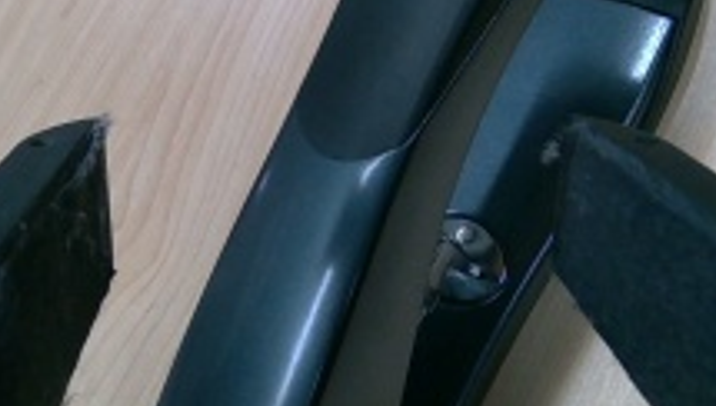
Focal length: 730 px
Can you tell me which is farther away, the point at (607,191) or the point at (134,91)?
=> The point at (134,91) is further away.
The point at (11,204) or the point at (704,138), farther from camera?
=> The point at (704,138).
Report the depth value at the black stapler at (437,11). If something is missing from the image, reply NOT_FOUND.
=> 13.1 centimetres, roughly.
